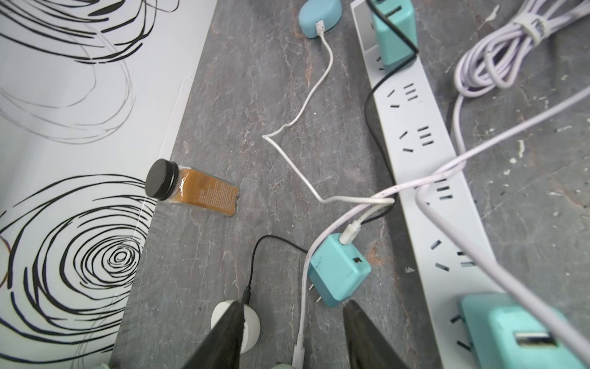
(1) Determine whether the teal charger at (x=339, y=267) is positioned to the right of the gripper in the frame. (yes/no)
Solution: Yes.
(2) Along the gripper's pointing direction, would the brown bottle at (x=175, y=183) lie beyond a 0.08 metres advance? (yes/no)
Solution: Yes.
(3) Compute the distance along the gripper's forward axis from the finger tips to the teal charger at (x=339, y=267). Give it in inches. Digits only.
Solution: 2.5
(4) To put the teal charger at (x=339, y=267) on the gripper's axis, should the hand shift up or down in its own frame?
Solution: down
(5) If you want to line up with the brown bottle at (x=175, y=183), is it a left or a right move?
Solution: left
